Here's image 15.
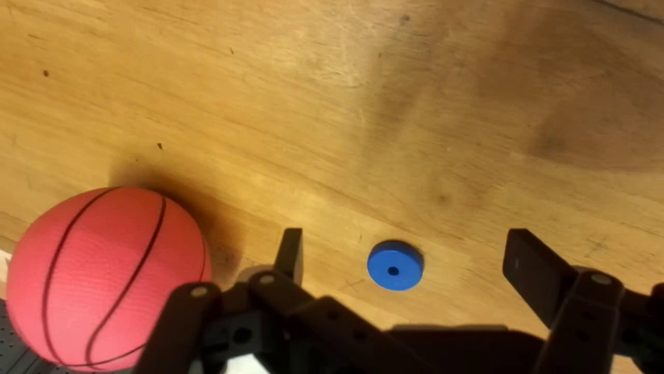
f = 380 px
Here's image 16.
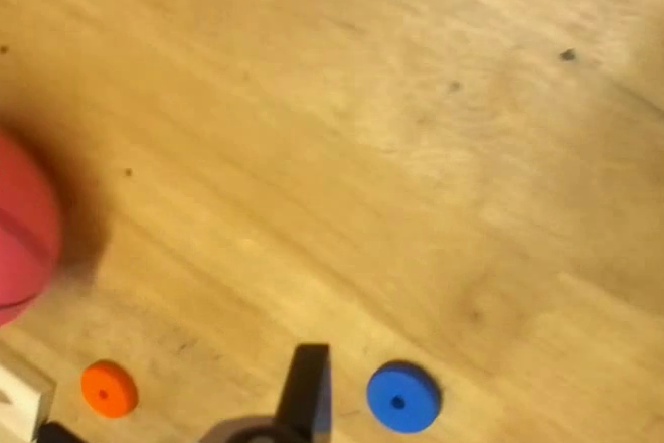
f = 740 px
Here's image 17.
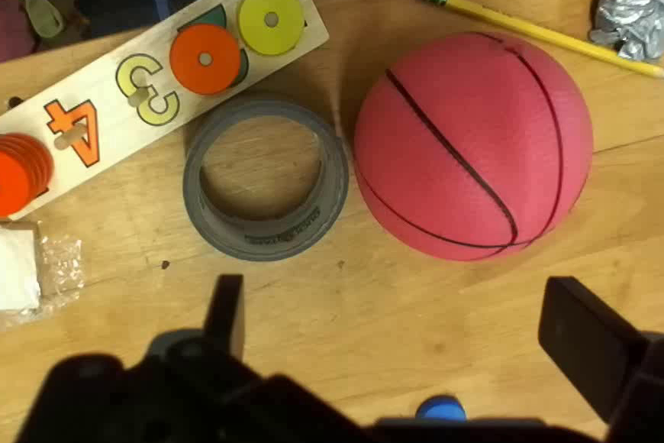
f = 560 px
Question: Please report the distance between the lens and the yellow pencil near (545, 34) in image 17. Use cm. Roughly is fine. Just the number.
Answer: 34

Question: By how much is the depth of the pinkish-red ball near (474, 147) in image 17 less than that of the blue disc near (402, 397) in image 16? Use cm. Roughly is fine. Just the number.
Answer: 12

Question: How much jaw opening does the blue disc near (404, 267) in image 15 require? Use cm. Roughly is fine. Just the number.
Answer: 4

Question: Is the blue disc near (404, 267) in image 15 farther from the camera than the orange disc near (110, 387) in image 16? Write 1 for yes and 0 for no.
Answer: 0

